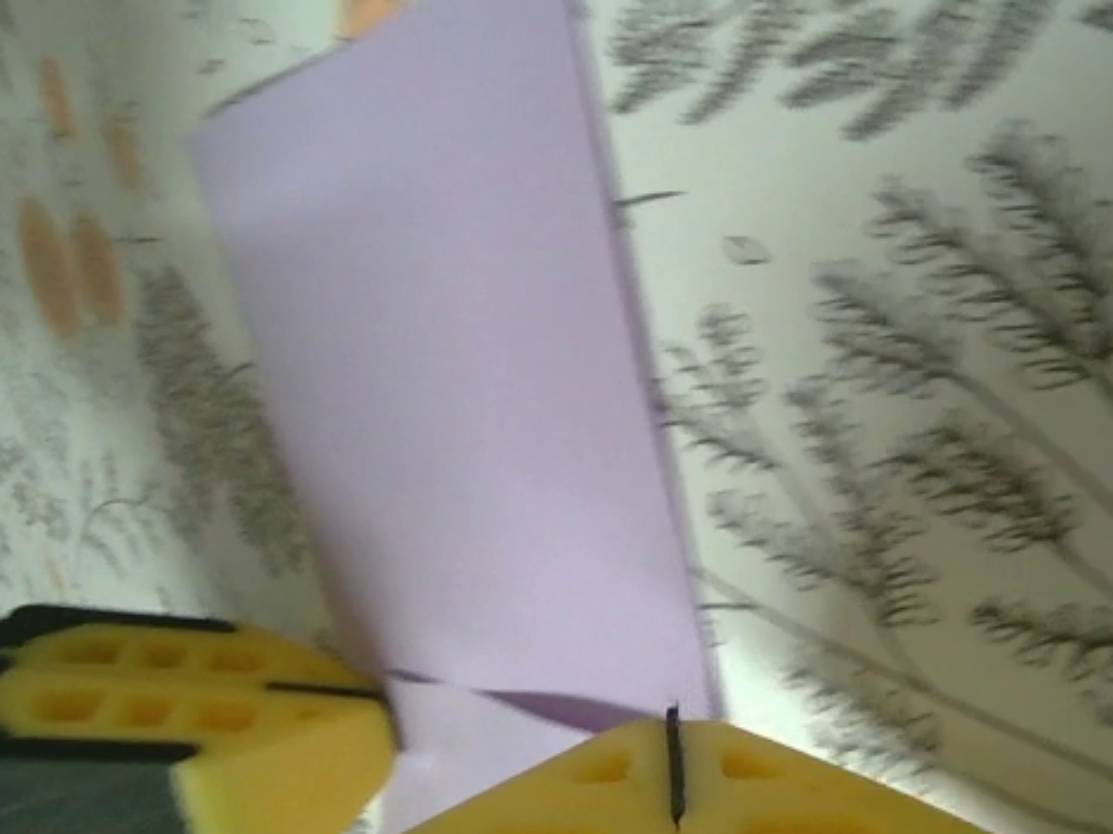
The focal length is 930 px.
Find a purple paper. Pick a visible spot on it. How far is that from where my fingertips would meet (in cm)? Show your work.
Where the fingertips would meet: pixel (678, 766), depth ~ 9.3 cm
Purple paper: pixel (409, 192), depth ~ 12.9 cm
Ahead = object depth - fingertip depth = 12.9 - 9.3 = 3.6 cm
Right of the fingertips ~ -3.7 cm
Down from the fingertips ~ -6.7 cm
Distance = sqrt(ahead**2 + right**2 + down**2) = sqrt(3.6**2 + (-3.7)**2 + (-6.7)**2) = 8.5 cm
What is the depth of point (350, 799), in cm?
16.4
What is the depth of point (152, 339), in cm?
21.0
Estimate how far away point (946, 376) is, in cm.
8.2
